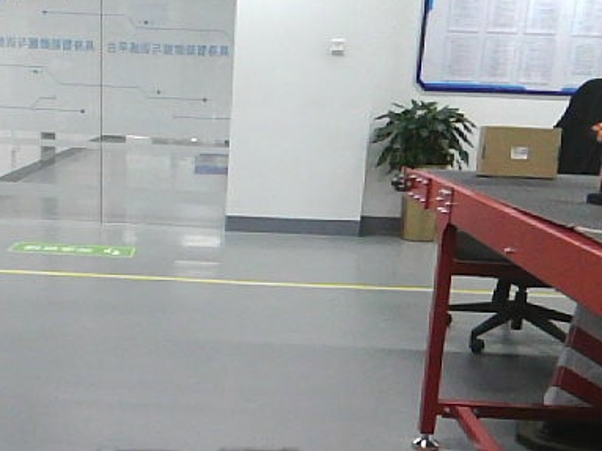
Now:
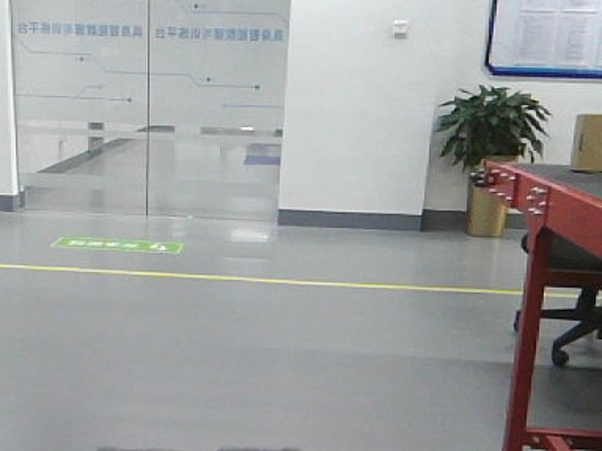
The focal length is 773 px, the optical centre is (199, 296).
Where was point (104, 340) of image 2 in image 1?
[62, 335]
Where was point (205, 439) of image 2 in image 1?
[158, 422]
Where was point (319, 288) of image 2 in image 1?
[264, 287]
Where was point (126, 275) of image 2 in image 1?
[81, 277]
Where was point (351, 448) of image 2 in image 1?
[289, 424]
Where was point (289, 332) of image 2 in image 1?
[236, 326]
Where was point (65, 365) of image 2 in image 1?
[26, 358]
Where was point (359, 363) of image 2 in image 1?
[298, 353]
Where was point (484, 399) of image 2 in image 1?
[409, 382]
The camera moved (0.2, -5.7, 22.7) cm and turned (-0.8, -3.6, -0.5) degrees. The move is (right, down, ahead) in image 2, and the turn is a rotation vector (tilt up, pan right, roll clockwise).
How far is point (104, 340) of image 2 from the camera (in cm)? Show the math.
Match in image 1: (62, 335)
Lens distortion: small
Corrected for the turn = (62, 335) rotated by (0.8, 3.6, 0.5) degrees = (111, 323)
Shift in y = 323 - 340 = -17 px
Pixels from centre = 323 - 296 = 27 px
Depth = (focal length * move down - pixels from centre * move ahead) / shift = (773 * (-5.7) - 27 * 22.7) / (-17) = (-4406.1 - 612.9) / (-17) = -5019 / (-17) = 295.2 cm
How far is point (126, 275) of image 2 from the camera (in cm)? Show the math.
Match in image 1: (81, 277)
Lens distortion: small
Corrected for the turn = (81, 277) rotated by (0.8, 3.6, 0.5) degrees = (130, 266)
Shift in y = 266 - 275 = -9 px, too small to triangulate
Estimated depth: about 385.5 cm
